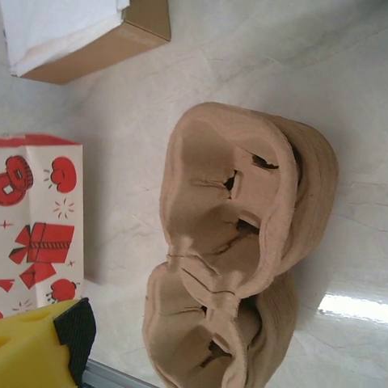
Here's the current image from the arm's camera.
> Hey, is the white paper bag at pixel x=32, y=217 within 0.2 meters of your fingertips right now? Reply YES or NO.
NO
